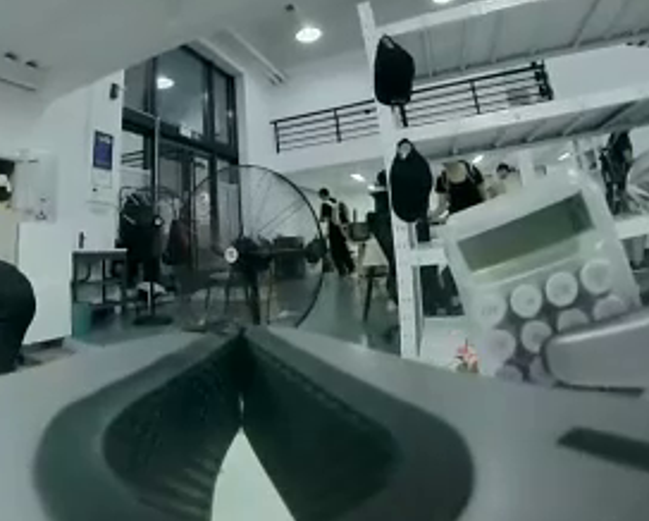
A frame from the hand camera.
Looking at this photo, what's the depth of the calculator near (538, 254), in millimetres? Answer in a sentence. The estimated depth of the calculator near (538, 254) from the camera is 191mm.
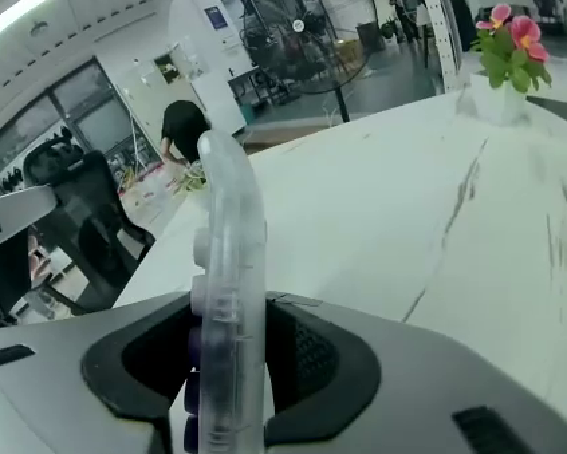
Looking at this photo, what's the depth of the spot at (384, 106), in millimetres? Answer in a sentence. The estimated depth of the spot at (384, 106) from the camera is 1466mm.
